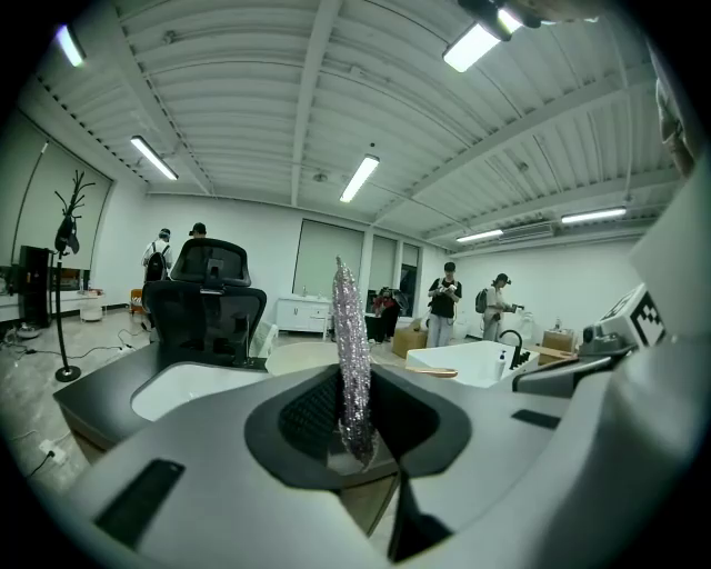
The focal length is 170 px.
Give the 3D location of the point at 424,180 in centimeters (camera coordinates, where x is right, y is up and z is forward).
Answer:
(112.8, 161.8, 226.7)

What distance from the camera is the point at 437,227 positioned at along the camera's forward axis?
3923mm

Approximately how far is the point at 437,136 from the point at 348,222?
2.782 metres

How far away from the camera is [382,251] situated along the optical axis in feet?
14.210

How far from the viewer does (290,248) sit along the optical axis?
11.492 ft

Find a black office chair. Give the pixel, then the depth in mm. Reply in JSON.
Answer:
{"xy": [206, 299], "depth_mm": 534}

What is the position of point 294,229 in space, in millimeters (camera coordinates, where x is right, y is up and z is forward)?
(-1301, 1210, 3538)

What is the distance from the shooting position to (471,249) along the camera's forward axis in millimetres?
4286

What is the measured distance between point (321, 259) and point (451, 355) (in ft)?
10.488

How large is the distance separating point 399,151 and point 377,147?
29.7 centimetres

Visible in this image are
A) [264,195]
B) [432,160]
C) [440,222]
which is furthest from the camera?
[440,222]

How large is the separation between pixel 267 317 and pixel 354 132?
11.629ft

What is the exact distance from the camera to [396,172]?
7.382 feet

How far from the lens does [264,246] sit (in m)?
3.287

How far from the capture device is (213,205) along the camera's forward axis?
2.824m

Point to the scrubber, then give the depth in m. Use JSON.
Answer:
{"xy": [353, 371], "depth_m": 0.090}

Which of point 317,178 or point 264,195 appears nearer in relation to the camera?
point 317,178

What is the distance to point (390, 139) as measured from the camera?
163.2 centimetres

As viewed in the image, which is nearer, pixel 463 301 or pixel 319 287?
pixel 319 287
